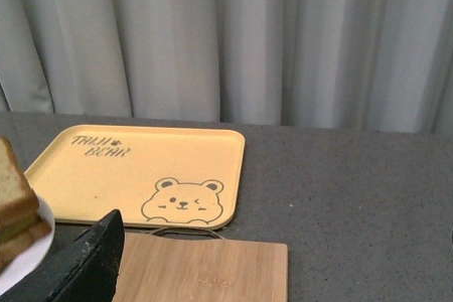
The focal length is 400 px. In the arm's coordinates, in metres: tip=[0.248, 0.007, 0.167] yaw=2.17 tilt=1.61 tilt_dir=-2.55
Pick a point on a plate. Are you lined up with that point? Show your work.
Plate: at (19, 262)
Spot straight below the gripper: below the image
Error right in the image ~ -0.224 m
Error up in the image ~ 0.189 m
Image right, in the arm's axes = (cos(yaw), sin(yaw)) = (cos(2.17), sin(2.17)) = (-0.564, 0.826)
Image up, in the arm's axes = (-sin(yaw), cos(yaw)) = (-0.826, -0.564)
Move = error right * image right + error up * image up = -0.224 * (-0.564, 0.826) + 0.189 * (-0.826, -0.564) = (-0.030, -0.292) m
Target = tip + move = (0.248, 0.007) + (-0.030, -0.292) = (0.218, -0.285) m
Distance to move = sqrt((-0.030)**2 + (-0.292)**2) = 0.294 m
Lined up (within 0.02 m)? 0.294 >= 0.02, so no
